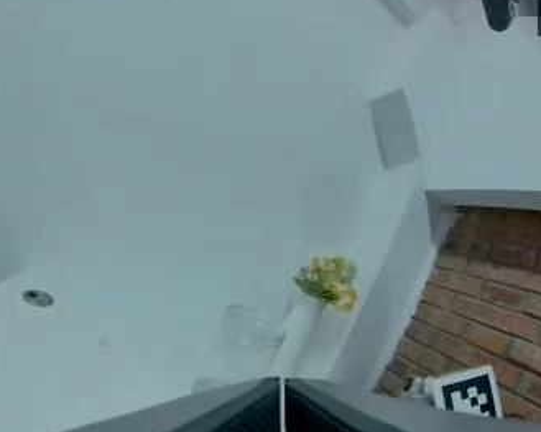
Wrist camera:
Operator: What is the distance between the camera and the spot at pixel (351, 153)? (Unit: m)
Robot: Roughly 0.738 metres
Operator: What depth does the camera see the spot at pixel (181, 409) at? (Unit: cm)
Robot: Roughly 6.7 centimetres
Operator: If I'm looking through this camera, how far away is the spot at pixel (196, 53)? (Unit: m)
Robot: Roughly 0.573 metres
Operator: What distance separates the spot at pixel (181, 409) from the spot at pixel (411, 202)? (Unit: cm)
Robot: Roughly 74.1 centimetres
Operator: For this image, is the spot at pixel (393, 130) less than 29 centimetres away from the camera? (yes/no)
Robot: No
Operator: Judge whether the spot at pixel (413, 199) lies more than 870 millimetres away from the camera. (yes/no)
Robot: No
